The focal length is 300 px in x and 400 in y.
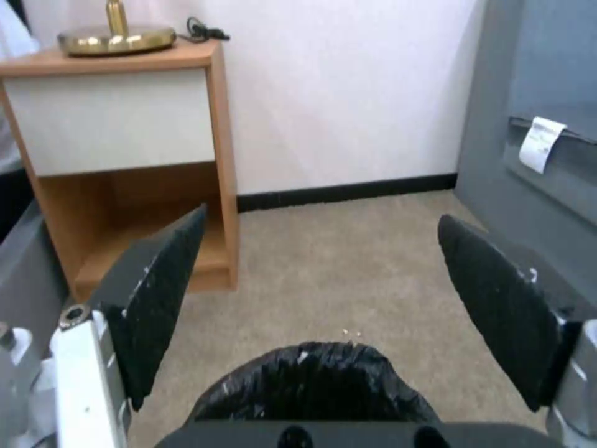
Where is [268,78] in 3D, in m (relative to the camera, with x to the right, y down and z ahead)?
(-0.088, -0.336, 0.939)

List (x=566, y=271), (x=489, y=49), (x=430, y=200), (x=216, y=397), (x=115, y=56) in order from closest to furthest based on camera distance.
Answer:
(x=216, y=397) → (x=115, y=56) → (x=566, y=271) → (x=489, y=49) → (x=430, y=200)

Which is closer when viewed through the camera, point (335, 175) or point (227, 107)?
point (227, 107)

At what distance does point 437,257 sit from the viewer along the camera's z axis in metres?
0.893

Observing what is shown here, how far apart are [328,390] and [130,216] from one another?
805 millimetres

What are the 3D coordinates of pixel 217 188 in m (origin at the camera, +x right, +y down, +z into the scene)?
(-0.264, -0.084, 1.006)

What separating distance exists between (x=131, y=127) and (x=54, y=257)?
323 mm

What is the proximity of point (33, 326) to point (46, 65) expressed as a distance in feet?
1.268

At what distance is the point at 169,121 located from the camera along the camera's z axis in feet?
2.039

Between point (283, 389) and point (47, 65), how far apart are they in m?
0.608

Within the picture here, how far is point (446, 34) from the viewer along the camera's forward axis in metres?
0.967

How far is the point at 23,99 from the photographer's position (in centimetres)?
56.8

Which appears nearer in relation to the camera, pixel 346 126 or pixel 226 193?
pixel 226 193

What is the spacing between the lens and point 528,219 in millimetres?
803

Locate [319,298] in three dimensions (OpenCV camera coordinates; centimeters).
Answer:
(5.8, 14.7, 77.8)

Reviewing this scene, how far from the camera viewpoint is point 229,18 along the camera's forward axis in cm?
86.8

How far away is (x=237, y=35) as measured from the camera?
885 mm

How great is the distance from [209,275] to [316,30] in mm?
621

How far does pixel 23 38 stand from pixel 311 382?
0.947m

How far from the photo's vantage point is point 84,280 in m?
0.725

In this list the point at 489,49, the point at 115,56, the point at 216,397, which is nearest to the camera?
the point at 216,397

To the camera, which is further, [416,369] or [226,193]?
[226,193]

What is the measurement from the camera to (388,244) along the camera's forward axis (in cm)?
93.6
